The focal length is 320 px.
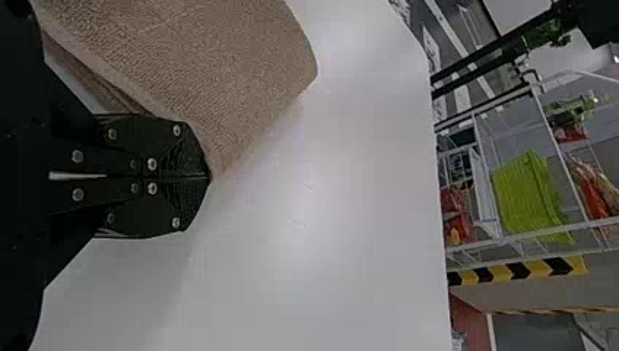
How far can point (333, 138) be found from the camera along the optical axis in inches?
14.03

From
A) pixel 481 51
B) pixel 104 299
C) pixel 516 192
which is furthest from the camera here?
pixel 481 51

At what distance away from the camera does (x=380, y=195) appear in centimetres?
38.6

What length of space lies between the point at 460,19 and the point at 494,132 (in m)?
5.79

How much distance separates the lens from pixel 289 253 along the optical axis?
25.7cm

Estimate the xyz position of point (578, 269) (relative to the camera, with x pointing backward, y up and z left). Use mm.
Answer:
(-1629, -496, -1372)

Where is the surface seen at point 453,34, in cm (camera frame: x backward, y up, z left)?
(-545.0, 241.7, -240.7)

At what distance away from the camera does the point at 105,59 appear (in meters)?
0.18

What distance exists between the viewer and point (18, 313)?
3.51 inches

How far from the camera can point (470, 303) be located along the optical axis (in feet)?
7.75

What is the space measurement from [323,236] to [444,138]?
8.120 feet

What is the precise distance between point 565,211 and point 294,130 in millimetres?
1370

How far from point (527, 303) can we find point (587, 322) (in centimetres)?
445.5

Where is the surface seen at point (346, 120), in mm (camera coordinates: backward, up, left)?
(-388, 65, -40)

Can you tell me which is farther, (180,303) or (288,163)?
(288,163)

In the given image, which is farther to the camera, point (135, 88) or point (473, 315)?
point (473, 315)

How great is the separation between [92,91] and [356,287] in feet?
0.85

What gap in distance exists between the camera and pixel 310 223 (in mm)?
285

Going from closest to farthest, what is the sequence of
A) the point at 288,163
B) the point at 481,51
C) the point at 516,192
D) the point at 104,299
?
the point at 104,299, the point at 288,163, the point at 516,192, the point at 481,51

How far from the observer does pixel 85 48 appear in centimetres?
17.0

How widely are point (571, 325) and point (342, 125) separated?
5.88 m

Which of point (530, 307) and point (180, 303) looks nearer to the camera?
point (180, 303)

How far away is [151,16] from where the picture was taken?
199 mm
